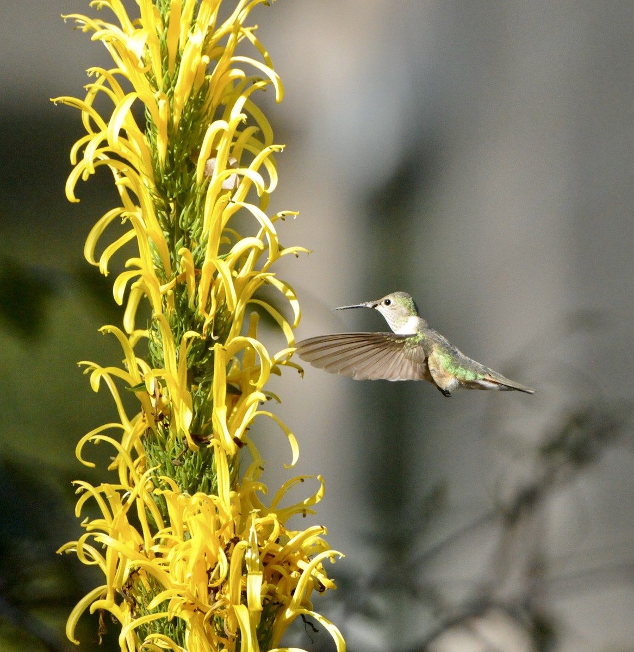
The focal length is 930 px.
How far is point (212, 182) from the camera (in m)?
0.253
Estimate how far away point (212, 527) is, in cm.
24.9
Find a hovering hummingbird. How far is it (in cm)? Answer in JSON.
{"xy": [402, 352], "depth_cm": 33.8}
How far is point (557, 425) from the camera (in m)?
0.424
